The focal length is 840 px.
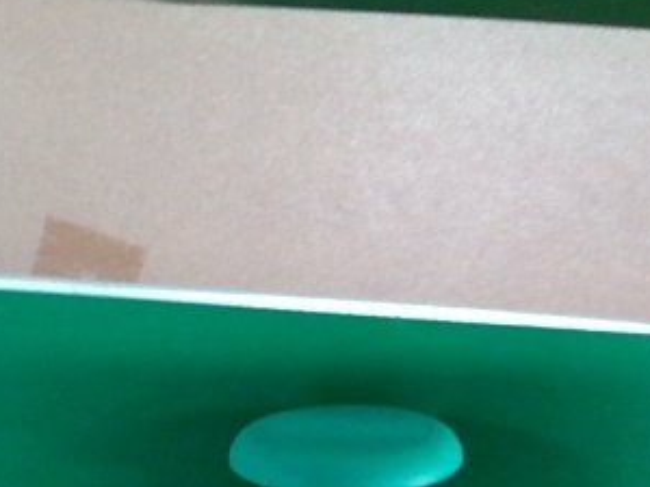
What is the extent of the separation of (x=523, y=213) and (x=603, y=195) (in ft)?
0.07

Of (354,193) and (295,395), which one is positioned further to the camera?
(354,193)

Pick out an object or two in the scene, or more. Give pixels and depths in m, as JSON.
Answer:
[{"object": "green-capped button", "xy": [347, 455], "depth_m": 0.132}]

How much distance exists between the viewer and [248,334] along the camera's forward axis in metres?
0.16

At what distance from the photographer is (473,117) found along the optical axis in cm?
22.7

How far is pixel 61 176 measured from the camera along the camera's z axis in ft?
0.80

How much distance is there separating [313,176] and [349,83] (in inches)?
1.05

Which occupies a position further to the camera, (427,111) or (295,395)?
(427,111)

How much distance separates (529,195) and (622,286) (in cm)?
3.5

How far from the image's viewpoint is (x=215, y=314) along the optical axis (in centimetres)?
16.1

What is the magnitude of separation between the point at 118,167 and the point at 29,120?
2.8cm

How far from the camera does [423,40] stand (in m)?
0.23

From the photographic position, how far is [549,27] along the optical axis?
0.737 ft

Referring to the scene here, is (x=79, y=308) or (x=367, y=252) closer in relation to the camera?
(x=79, y=308)

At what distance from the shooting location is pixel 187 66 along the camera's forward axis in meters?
0.24

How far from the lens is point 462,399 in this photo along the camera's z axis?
15.4cm

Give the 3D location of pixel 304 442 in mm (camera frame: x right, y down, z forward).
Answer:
(-3, 33, 138)

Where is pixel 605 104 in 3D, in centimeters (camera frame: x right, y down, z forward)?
(7.4, -3.7, 22.2)
